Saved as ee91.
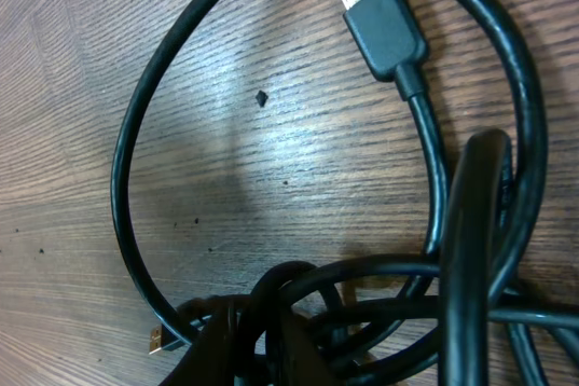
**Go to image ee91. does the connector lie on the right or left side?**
right

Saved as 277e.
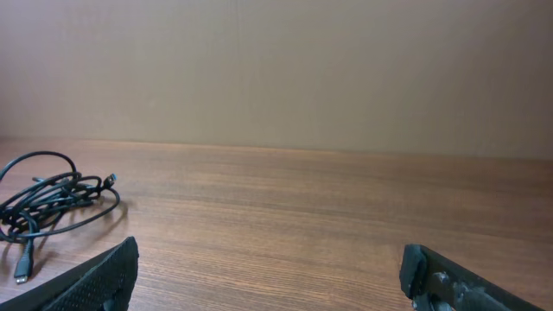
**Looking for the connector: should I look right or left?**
left

